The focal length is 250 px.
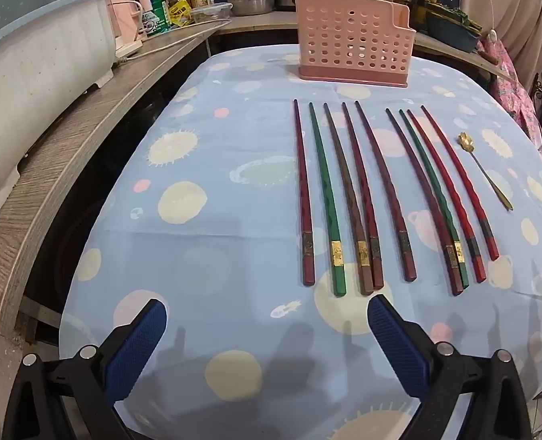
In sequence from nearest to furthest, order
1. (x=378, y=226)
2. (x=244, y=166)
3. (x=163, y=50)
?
(x=378, y=226) → (x=244, y=166) → (x=163, y=50)

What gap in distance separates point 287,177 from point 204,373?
0.168 metres

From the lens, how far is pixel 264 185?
0.211m

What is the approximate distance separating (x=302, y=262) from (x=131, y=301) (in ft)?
0.431

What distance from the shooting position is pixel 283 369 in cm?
12.7

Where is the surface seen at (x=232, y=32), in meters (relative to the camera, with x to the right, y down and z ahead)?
(-0.104, -0.532, 0.542)

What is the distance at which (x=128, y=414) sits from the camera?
10.6 cm

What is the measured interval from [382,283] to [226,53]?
0.560 meters

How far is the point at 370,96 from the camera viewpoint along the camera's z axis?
0.969 feet

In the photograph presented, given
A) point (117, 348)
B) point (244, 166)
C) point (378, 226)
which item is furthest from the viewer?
point (244, 166)

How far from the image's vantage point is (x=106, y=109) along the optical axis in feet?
0.727

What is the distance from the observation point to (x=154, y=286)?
16.4 centimetres

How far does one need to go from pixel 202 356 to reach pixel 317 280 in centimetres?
9.1

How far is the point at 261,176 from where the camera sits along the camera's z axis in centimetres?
21.8

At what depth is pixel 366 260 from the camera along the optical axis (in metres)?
0.161

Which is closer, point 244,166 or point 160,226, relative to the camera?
point 160,226

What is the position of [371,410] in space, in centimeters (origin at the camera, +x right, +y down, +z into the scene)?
(6.1, 11.3, 10.4)

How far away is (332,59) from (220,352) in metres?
0.384

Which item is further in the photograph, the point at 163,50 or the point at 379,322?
the point at 163,50

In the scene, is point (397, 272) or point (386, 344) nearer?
point (386, 344)

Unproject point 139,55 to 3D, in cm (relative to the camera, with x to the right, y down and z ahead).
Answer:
(-25.8, -33.2, 35.7)

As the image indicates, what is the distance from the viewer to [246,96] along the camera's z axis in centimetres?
31.3

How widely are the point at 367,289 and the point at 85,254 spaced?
0.800 feet
